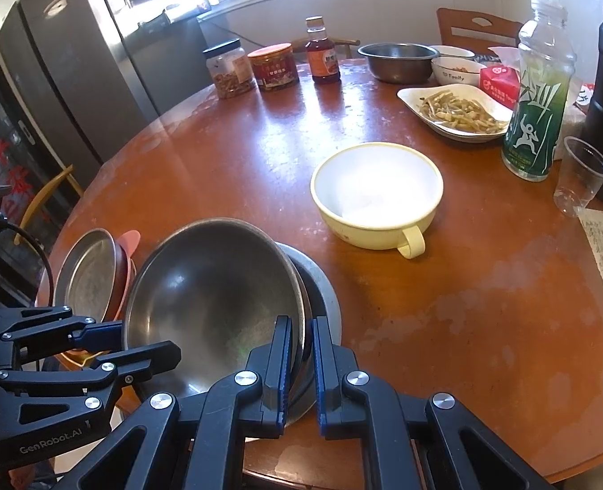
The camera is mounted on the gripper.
Which is the far one, the surface at <314, 140> or the surface at <352, 391>? Answer: the surface at <314, 140>
Give me the range from the camera to the yellow cup-bowl @ <376, 197>. Report lengths in inches. Answer: 10.4 inches
The surface at <165, 348> — depth in inches? Answer: 5.3 inches
the surface at <494, 129> vs the surface at <301, 373>, which is further away Answer: the surface at <494, 129>
